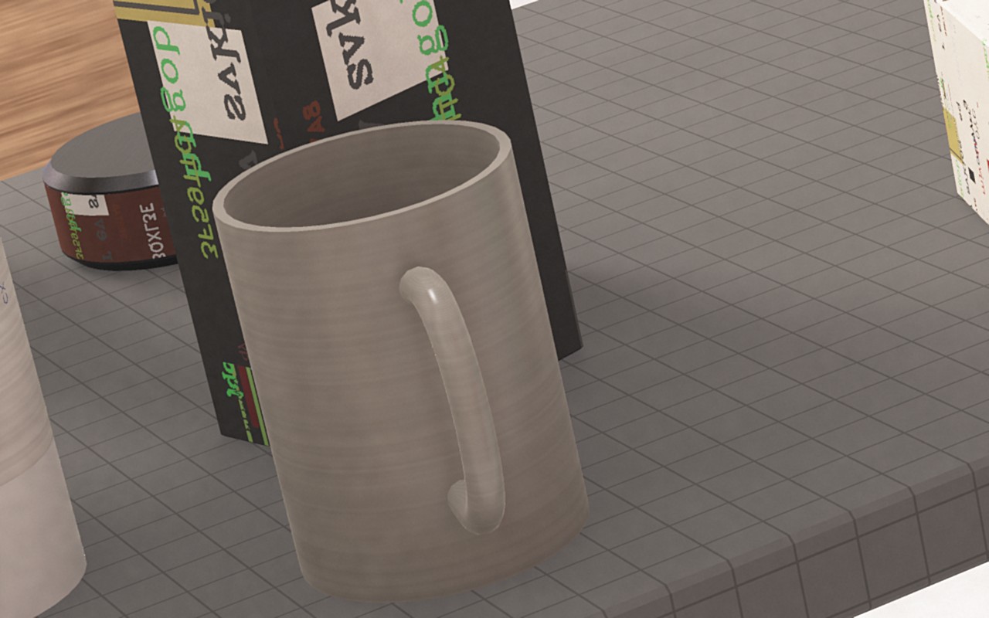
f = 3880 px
(1) Depth comparison between the mug @ (403, 360) and the spot at pixel (674, 255): which is farther?
Solution: the spot at pixel (674, 255)
(2) Depth comparison between the spot at pixel (379, 366) and the spot at pixel (91, 335): which is farther?
Solution: the spot at pixel (91, 335)
(3) Depth comparison between the spot at pixel (276, 103) and the spot at pixel (599, 57): which is farther?
Solution: the spot at pixel (599, 57)
(4) Estimate the camera's range to the spot at pixel (51, 555). Roughly is fine.
Solution: around 108 cm
(5) What distance separates the spot at pixel (859, 603) from the camera? Roughly is fine.
Solution: around 104 cm
